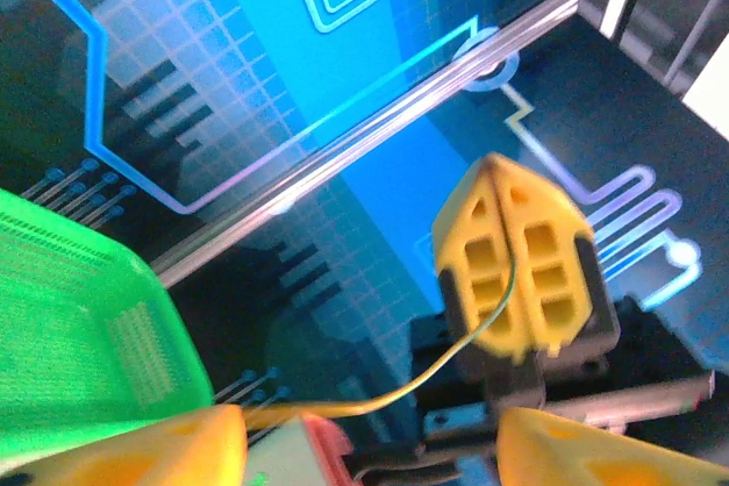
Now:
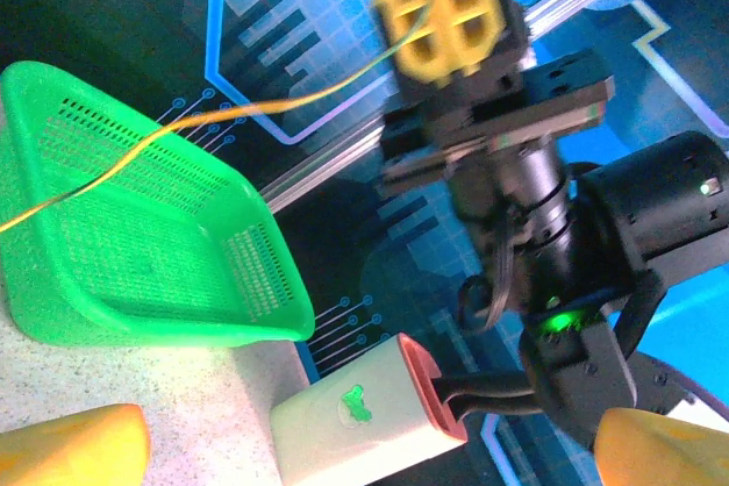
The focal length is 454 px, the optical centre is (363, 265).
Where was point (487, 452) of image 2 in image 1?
out of view
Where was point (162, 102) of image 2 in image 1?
[33, 174]
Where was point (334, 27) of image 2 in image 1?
[226, 101]
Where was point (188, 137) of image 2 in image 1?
[66, 210]
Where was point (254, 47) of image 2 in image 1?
[140, 118]
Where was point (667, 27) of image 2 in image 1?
[532, 108]
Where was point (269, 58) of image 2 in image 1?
[157, 129]
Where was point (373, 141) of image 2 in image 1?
[273, 208]
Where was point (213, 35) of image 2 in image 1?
[94, 106]
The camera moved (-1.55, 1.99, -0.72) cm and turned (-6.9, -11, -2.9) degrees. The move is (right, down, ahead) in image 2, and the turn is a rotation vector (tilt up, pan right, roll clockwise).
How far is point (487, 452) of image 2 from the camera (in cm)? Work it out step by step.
In image 1: out of view, so can't triangulate
Depth ≈ 66.3 cm
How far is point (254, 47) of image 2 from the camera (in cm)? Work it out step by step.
In image 1: (140, 118)
Lens distortion: small
Corrected for the turn = (140, 118) rotated by (6.9, 11, 2.9) degrees = (241, 59)
Parallax in x = 241 - 254 = -13 px
Pixels from centre = 241 - 363 = -122 px
Depth = (focal length · move right - pixels from centre · move ahead) / parallax = (454 · (-1.55) - (-122) · (-0.72)) / (-13) = (-703.7 - 87.84) / (-13) = -791.54 / (-13) = 60.9 cm
